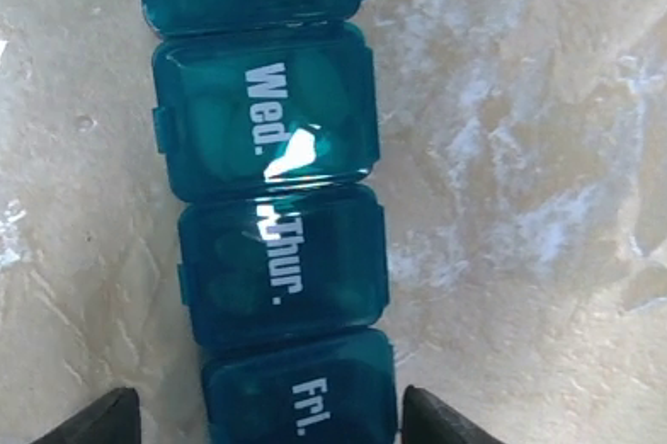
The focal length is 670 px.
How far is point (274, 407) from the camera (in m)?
0.133
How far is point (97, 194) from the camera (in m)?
0.141
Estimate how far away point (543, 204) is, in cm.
16.0
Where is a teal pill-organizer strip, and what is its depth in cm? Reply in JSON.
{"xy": [264, 111], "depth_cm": 12.0}
